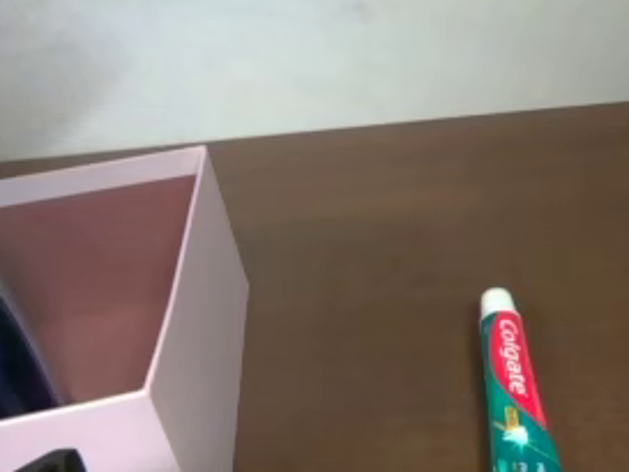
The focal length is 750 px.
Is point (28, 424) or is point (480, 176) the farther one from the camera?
point (480, 176)
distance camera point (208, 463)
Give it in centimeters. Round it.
approx. 30 centimetres
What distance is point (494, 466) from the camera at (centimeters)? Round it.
approx. 29 centimetres
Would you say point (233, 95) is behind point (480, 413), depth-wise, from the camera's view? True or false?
true
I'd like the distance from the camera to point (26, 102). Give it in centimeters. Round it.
approx. 68 centimetres
